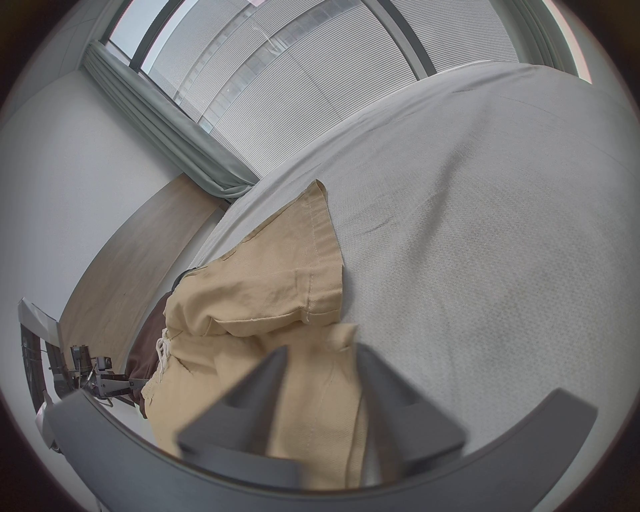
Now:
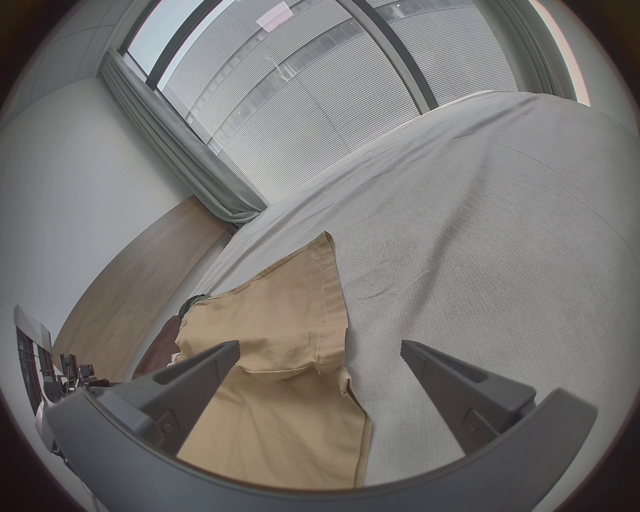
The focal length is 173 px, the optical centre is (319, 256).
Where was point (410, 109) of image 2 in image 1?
[408, 78]
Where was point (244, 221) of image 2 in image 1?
[237, 196]
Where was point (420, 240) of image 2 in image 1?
[423, 170]
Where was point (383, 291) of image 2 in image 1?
[384, 222]
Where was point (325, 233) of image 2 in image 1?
[316, 181]
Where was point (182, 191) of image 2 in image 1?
[171, 170]
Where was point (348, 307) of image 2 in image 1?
[343, 246]
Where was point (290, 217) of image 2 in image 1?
[281, 181]
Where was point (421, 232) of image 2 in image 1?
[423, 164]
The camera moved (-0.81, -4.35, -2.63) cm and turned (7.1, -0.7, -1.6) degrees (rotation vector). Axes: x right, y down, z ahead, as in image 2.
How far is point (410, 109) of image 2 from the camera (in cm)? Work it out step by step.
In image 1: (408, 78)
Lens distortion: too large to triangulate
Depth by eye: about 78.8 cm
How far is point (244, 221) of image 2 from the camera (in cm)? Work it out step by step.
In image 1: (237, 196)
Lens distortion: too large to triangulate
Depth by eye: about 123.8 cm
